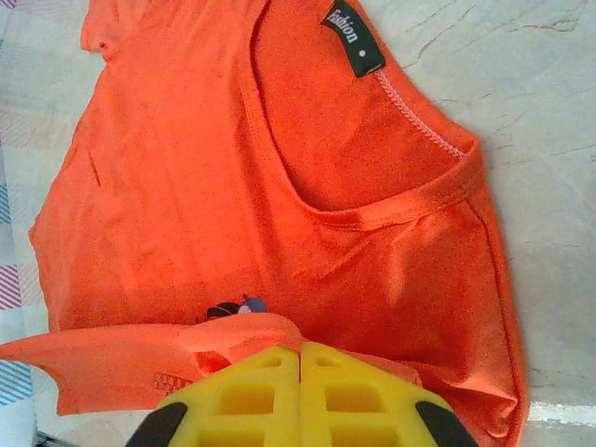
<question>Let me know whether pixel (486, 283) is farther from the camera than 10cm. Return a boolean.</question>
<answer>true</answer>
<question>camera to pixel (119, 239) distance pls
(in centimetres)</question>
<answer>37</answer>
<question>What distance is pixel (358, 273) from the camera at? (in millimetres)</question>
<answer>192</answer>
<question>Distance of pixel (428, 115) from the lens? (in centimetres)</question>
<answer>17</answer>
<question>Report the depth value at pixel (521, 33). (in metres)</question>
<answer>0.14</answer>
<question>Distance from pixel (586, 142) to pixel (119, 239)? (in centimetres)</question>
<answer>37</answer>
